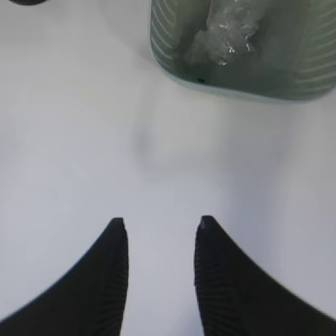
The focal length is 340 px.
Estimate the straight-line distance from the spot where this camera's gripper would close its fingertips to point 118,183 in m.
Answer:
0.242

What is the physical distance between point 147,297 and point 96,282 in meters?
0.305

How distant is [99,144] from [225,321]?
0.296 m

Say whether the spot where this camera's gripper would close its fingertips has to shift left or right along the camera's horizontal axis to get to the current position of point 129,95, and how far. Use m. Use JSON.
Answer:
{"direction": "left", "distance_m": 0.037}

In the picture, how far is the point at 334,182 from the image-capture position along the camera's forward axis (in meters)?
0.344

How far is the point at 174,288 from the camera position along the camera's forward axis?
1.185ft

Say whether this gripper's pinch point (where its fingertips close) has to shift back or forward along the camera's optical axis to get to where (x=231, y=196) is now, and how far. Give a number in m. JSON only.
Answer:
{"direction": "forward", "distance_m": 0.230}

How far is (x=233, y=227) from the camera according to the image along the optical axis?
353mm

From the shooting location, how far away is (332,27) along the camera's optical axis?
0.315 meters

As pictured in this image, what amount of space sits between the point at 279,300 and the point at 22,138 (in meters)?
0.345

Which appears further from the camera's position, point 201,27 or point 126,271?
point 201,27

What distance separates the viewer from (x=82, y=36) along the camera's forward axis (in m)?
0.351

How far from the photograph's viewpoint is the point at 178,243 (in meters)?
0.358

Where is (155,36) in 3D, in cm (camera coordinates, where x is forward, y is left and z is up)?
(28.1, 1.0, 10.9)

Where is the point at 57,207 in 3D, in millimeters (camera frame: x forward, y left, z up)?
(364, 117, -42)

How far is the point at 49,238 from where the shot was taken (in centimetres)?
36.7

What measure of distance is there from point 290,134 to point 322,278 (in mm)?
147

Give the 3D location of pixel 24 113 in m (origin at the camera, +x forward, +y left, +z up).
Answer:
(0.361, 0.151, 0.057)

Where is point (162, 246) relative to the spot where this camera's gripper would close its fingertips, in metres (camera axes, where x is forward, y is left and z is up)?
(0.238, 0.003, -0.061)

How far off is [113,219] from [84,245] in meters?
0.044

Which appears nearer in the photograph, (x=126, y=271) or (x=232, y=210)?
(x=126, y=271)

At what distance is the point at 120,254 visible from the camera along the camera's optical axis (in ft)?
0.326

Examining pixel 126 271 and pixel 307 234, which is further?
pixel 307 234

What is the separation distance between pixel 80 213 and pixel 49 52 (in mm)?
172

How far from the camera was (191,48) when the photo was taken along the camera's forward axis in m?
0.343
